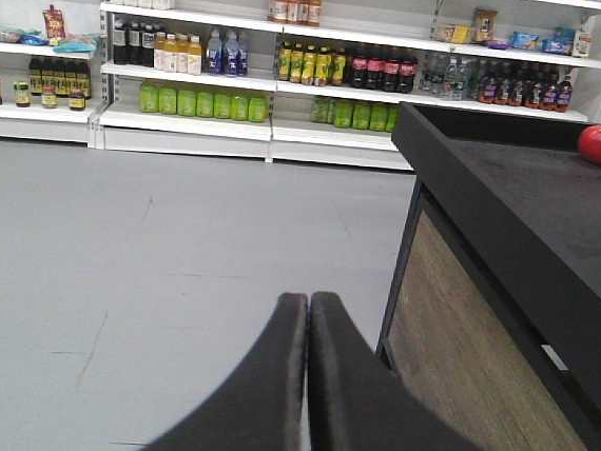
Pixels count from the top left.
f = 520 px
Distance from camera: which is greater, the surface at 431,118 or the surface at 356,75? The surface at 356,75
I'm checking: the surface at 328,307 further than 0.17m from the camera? No
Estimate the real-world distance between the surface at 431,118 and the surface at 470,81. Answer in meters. 2.0m
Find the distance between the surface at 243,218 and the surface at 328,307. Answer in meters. 2.2m
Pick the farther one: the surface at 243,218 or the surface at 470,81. The surface at 470,81
